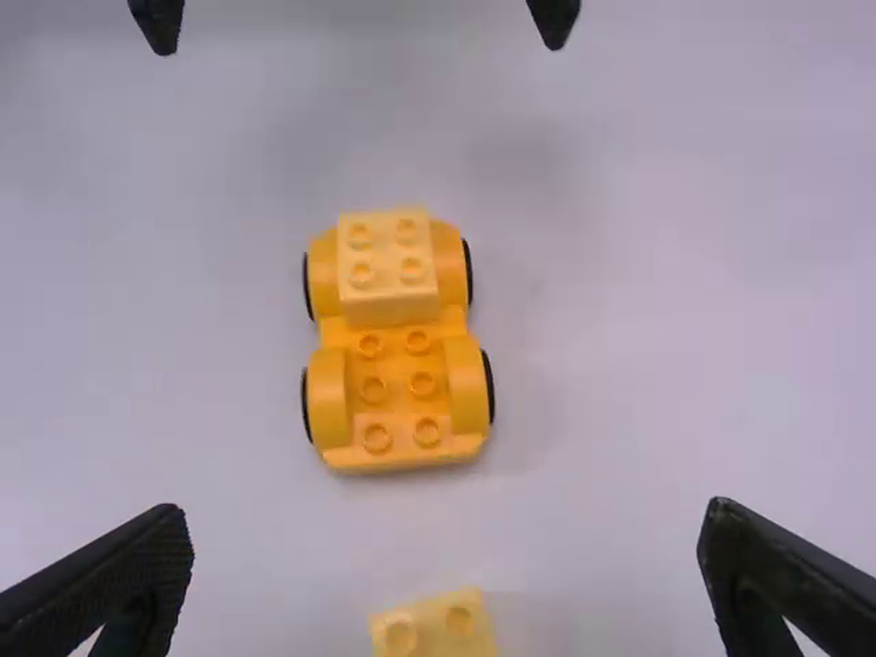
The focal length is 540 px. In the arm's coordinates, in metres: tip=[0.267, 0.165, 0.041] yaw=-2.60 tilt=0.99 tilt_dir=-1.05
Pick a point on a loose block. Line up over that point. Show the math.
Loose block: at (434, 627)
Going straight down, the gripper lands at: (437, 584)
Gap right in the image ≈ -0.001 m
Gap up in the image ≈ -0.013 m
Image right, in the arm's axes = (cos(yaw), sin(yaw)) = (cos(-2.60), sin(-2.60)) = (-0.857, -0.516)
Image up, in the arm's axes = (-sin(yaw), cos(yaw)) = (0.516, -0.857)
Move = gap right * image right + gap up * image up = -0.001 * (-0.857, -0.516) + (-0.013) * (0.516, -0.857) = (-0.006, 0.012) m
New position = tip + move = (0.267, 0.165) + (-0.006, 0.012) = (0.261, 0.177) m
Distance to move = sqrt((-0.006)^2 + 0.012^2) = 0.013 m
Lined up before moving (within 0.02 m)? 0.013 < 0.02, so yes
